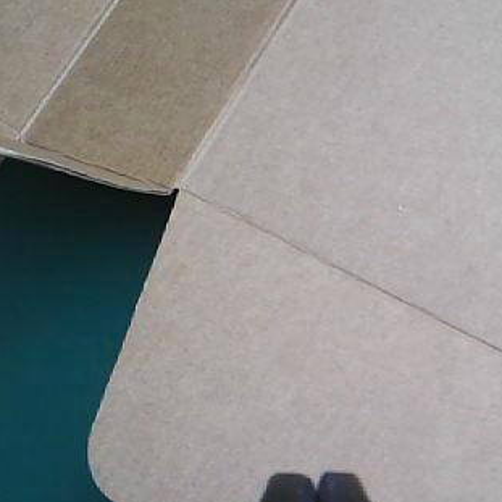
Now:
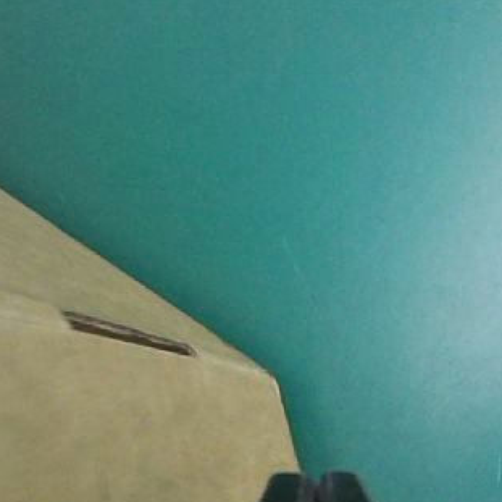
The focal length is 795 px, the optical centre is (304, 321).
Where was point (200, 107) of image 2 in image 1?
out of view
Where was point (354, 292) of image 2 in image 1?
out of view
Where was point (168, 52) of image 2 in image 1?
out of view
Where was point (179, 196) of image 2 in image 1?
out of view
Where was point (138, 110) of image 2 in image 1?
out of view
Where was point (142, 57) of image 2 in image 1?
out of view
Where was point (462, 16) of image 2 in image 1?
out of view
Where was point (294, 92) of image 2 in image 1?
out of view
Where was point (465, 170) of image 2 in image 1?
out of view
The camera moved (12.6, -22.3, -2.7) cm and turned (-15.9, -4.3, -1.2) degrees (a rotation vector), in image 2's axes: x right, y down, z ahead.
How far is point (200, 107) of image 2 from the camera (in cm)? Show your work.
Match in image 1: out of view, so can't triangulate
Depth ≈ 27.9 cm
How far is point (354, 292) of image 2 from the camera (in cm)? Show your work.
Match in image 1: out of view, so can't triangulate
Depth ≈ 26.0 cm
